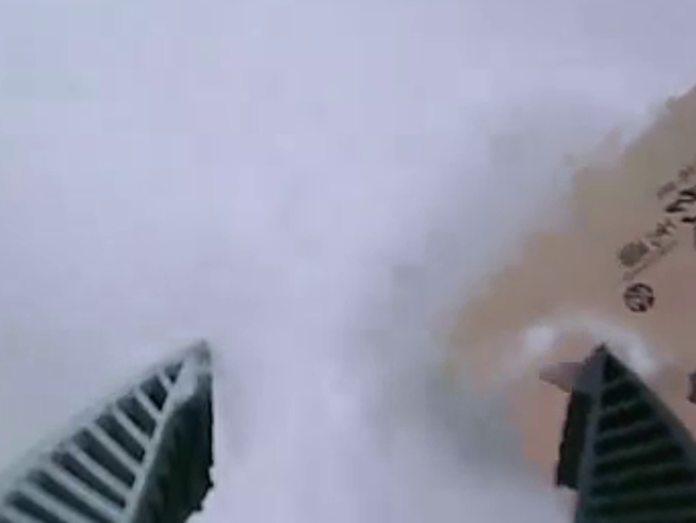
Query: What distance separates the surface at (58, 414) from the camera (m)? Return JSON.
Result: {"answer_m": 0.23}
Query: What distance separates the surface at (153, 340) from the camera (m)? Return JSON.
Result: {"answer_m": 0.23}
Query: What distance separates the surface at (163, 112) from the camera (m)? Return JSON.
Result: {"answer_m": 0.24}
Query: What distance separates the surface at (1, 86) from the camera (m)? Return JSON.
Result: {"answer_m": 0.25}
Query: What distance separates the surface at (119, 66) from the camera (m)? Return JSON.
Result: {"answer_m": 0.25}
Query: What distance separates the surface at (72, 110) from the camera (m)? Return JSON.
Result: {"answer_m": 0.25}
